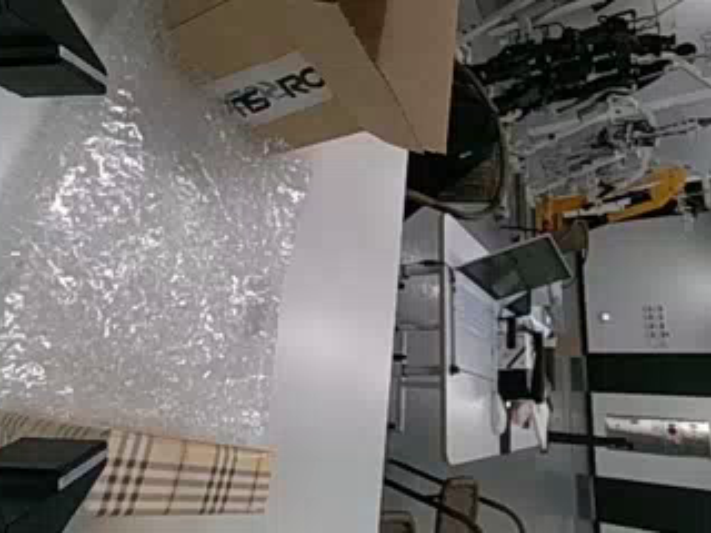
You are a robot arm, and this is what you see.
distance from camera to the spot at (254, 254)?
[A] 397 millimeters [B] 706 millimeters [C] 2232 millimeters [D] 1255 millimeters
[A] 397 millimeters
The spot at (358, 134) to the spot at (627, 203), how far?
[A] 3127 millimeters [B] 12002 millimeters [C] 6126 millimeters
[C] 6126 millimeters
Which is closer to the camera if you compare the spot at (138, 329) and the spot at (627, 203)?
[A] the spot at (627, 203) [B] the spot at (138, 329)
[B] the spot at (138, 329)
Tell me how far into the scene the spot at (125, 365) sits, measured from the camera.
[A] 633 millimeters [B] 2934 millimeters [C] 1363 millimeters [D] 294 millimeters
[D] 294 millimeters
Report the depth difference of the spot at (358, 134) with respect to the spot at (163, 92).
[A] 491 millimeters [B] 287 millimeters
[B] 287 millimeters
Work out how far the spot at (92, 325) is from the camera's viewpoint.
[A] 275 millimeters [B] 463 millimeters [C] 781 millimeters
[A] 275 millimeters
